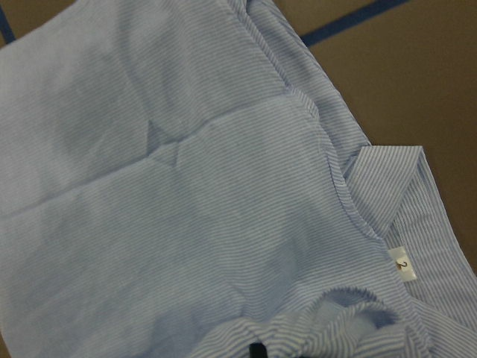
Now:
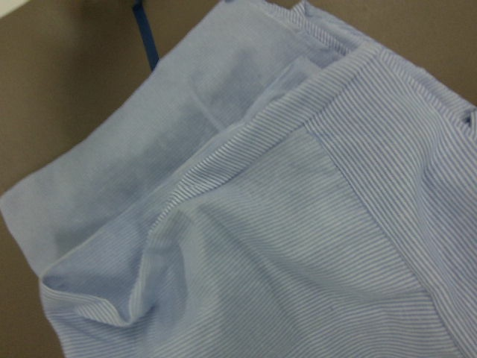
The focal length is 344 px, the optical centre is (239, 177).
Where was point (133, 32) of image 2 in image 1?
out of view
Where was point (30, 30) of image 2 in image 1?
out of view
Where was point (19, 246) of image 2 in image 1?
out of view
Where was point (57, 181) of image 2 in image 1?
out of view
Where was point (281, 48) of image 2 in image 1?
out of view
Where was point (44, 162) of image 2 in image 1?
out of view
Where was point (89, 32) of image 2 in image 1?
out of view
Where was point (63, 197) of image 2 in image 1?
out of view
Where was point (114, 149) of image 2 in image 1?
out of view
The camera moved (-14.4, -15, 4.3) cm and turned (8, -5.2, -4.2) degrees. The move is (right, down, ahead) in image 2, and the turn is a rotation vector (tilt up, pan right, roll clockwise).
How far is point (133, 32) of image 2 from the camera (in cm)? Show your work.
Same point in image 1: out of view, so can't triangulate
Estimated depth: about 30.1 cm
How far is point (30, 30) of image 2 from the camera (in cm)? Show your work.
Same point in image 1: out of view, so can't triangulate
Estimated depth: about 32.5 cm
